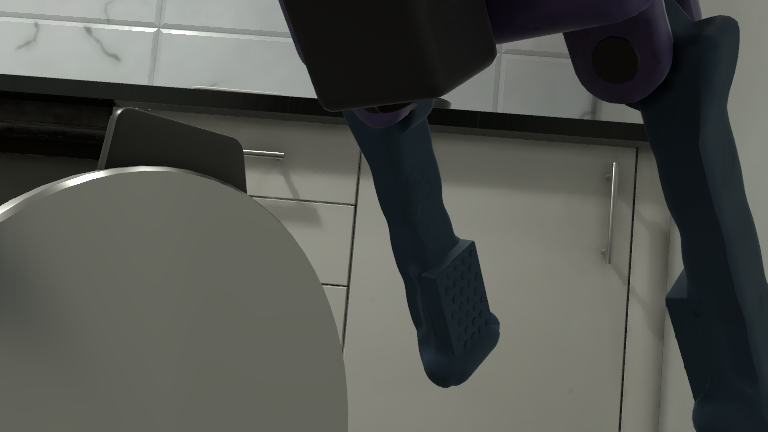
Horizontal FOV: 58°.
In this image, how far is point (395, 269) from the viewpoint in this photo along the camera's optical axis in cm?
118.2

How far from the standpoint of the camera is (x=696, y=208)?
0.136 m

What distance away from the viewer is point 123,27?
181.3cm

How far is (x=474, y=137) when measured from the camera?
1194 mm

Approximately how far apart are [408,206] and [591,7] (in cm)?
8.5

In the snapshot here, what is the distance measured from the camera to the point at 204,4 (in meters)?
1.807

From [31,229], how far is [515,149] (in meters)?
1.034

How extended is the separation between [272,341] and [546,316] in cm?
91.3

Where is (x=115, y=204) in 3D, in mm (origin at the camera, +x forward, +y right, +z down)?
(249, -98, -4)

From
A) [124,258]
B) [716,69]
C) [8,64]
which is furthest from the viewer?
[8,64]

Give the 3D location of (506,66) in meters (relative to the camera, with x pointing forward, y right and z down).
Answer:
(1.763, 0.315, -0.384)

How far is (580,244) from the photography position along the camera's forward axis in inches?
46.18

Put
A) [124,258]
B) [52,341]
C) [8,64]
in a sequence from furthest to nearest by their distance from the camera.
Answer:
[8,64] → [124,258] → [52,341]

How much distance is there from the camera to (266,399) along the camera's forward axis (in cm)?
31.7

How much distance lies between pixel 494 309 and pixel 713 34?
42.22 inches

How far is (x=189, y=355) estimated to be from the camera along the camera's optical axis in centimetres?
27.8

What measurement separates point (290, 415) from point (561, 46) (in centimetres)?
160.5

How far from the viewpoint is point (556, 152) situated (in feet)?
3.893

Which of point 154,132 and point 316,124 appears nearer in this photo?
point 154,132

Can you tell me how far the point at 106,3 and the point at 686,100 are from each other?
6.376 feet

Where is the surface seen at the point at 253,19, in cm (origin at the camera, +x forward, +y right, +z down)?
(179.9, -34.2, -51.5)

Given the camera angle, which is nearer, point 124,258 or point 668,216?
point 124,258

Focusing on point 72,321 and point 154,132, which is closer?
point 72,321
